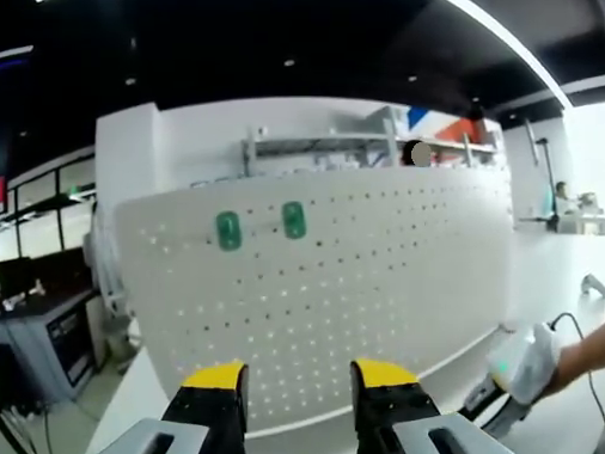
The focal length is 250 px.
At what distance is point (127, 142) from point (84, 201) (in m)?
1.292

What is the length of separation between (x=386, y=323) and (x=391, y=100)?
11.777ft

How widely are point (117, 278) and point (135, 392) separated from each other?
2185mm

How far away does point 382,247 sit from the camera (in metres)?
0.338

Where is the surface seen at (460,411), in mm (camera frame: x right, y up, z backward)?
(201, -224, -207)

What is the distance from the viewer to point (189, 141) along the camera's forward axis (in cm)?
253.5

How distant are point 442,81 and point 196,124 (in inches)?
125.92

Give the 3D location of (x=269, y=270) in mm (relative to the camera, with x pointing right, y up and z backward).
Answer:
(-39, -51, -295)

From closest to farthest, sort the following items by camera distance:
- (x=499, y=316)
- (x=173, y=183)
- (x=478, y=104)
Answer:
(x=499, y=316) < (x=173, y=183) < (x=478, y=104)

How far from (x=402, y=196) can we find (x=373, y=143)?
2798 mm

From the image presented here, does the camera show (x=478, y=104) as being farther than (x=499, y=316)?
Yes

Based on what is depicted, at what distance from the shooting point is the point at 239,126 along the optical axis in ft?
8.831

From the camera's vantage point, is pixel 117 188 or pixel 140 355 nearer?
pixel 140 355

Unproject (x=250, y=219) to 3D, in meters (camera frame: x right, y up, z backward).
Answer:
(-0.060, 0.009, -0.289)

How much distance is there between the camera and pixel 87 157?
248.2 centimetres

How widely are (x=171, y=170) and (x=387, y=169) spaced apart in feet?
8.861

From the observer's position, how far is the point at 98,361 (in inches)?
60.45

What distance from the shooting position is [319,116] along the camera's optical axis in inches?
116.20

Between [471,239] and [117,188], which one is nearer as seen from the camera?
[471,239]

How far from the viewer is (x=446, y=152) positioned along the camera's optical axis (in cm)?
322.7

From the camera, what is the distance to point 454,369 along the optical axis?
36.1 cm

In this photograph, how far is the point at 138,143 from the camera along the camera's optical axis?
7.022 feet

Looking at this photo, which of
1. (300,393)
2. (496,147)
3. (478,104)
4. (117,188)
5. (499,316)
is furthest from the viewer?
(496,147)
